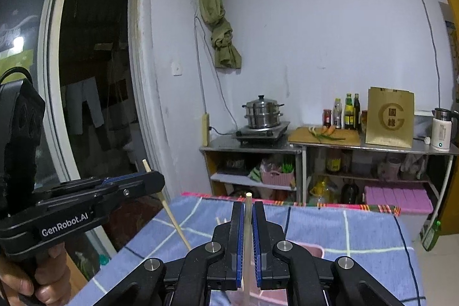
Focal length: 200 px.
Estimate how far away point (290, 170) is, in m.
1.251
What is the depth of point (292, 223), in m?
0.514
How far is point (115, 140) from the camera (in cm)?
292.5
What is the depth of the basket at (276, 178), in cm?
135.2
